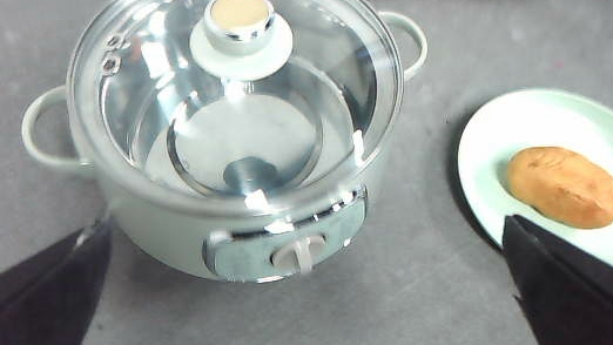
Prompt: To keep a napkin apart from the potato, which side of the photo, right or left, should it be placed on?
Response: Left

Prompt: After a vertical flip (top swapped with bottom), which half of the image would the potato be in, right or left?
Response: Right

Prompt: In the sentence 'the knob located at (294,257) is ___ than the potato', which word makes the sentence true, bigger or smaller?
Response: Smaller

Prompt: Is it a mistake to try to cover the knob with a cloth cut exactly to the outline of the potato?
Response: No

